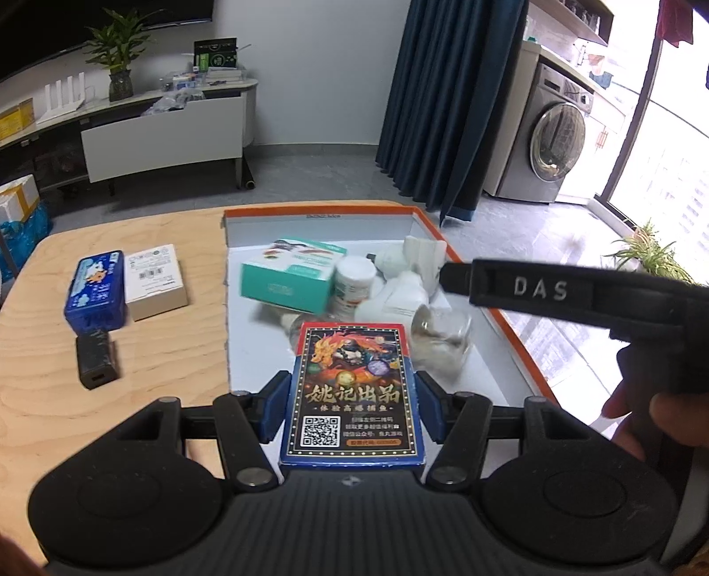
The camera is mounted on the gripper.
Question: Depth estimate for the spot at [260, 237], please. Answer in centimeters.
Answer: approximately 35.9cm

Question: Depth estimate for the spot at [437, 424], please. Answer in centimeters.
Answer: approximately 10.8cm

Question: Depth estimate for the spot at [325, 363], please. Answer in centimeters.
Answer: approximately 15.1cm

